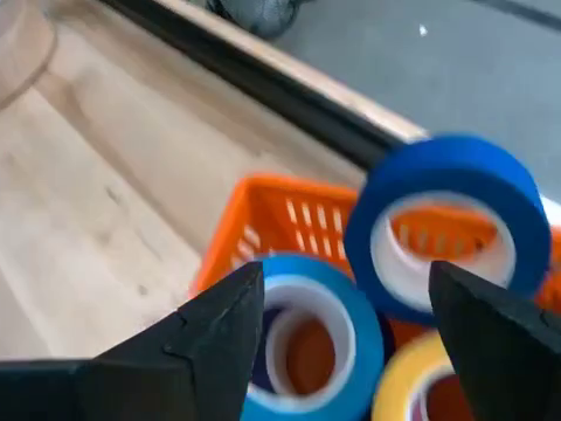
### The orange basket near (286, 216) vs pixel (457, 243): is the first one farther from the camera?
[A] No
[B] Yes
B

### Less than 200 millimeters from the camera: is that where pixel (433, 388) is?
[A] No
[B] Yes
B

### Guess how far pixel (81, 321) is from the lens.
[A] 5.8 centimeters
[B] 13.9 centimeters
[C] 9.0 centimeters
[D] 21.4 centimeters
D

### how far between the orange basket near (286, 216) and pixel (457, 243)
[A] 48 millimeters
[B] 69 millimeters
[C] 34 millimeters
B

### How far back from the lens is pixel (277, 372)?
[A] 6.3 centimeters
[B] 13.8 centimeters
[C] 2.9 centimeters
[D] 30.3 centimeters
B

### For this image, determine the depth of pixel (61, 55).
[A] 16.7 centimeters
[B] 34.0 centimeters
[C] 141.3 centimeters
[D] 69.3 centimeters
B

